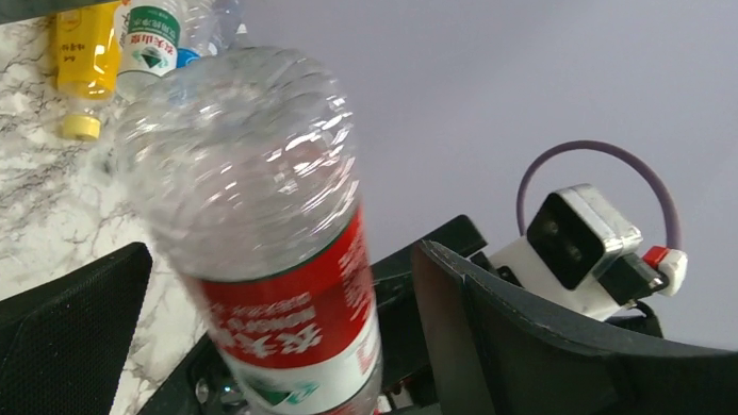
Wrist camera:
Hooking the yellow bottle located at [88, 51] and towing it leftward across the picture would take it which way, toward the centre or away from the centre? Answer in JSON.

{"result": "away from the centre"}

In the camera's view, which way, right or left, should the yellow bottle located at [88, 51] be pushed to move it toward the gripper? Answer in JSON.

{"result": "right"}

